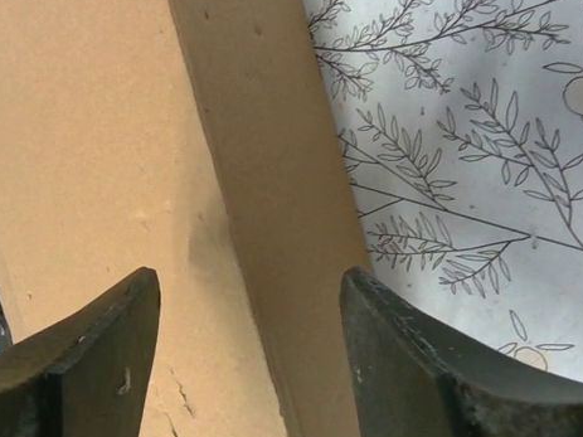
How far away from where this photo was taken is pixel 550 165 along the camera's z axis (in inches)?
5.76

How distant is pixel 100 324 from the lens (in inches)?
3.82

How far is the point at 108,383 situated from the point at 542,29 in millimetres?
130

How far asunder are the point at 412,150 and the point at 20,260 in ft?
0.657

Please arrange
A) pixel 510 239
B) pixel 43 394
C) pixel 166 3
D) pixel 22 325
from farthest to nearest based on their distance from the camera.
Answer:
pixel 22 325 > pixel 510 239 > pixel 166 3 > pixel 43 394

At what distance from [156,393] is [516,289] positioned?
125mm

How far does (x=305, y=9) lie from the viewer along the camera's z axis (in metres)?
0.183

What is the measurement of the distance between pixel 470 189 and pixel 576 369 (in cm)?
5.7

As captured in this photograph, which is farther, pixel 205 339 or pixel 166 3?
pixel 205 339

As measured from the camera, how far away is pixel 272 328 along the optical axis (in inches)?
5.80

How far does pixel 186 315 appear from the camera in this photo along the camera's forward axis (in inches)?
6.53

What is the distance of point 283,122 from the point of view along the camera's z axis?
0.533ft

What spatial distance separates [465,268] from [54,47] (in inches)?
6.04

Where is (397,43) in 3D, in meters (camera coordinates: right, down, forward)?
(0.031, -0.053, 0.165)

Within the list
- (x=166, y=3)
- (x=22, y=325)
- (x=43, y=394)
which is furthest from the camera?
(x=22, y=325)

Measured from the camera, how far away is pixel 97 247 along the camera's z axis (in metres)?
0.197

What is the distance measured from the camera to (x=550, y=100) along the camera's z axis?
142 millimetres

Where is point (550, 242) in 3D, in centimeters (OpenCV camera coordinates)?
(7.0, 0.6, 15.2)

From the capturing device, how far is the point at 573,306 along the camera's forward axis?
152mm

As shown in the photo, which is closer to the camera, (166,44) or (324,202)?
(166,44)

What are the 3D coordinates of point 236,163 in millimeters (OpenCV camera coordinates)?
(-15, -15, 144)

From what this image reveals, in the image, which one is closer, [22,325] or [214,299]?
[214,299]

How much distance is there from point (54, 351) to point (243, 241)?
0.219 ft
